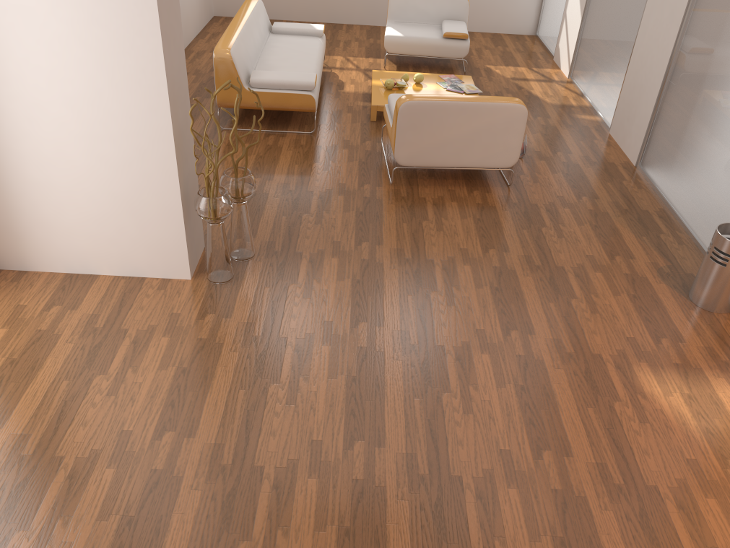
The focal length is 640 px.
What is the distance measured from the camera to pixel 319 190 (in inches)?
180

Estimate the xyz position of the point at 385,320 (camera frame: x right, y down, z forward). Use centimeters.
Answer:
(11, 25, 340)

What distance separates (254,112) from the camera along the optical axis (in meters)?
5.72

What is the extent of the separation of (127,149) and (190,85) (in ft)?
10.9

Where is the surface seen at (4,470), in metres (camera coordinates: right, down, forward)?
(-1.41, 0.77, 2.50)

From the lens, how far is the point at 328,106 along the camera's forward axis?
19.5ft

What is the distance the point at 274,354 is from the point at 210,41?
5.52 m

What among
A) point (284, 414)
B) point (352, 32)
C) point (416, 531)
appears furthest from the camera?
point (352, 32)

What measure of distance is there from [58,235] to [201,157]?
65.2 inches

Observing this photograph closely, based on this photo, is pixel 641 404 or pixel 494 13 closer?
pixel 641 404

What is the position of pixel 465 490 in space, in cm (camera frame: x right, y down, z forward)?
(40, 86, 254)

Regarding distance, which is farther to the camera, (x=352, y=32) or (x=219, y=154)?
(x=352, y=32)

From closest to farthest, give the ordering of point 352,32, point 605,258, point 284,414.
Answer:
1. point 284,414
2. point 605,258
3. point 352,32

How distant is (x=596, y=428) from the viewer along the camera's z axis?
285 centimetres

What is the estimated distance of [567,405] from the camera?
2958mm

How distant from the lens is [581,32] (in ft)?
22.1

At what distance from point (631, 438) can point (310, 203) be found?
8.31 ft

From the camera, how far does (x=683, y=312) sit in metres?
3.60

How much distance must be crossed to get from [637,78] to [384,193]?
95.7 inches

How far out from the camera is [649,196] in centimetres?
478

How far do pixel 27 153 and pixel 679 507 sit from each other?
336cm

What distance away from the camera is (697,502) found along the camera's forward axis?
256 cm
